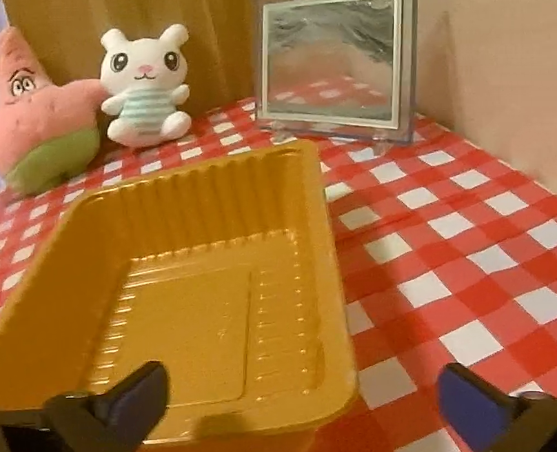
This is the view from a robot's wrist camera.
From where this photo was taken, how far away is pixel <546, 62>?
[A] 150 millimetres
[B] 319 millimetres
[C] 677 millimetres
[B]
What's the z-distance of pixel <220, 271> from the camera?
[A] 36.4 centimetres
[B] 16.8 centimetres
[A]
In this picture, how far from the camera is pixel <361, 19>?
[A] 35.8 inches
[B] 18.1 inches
[B]
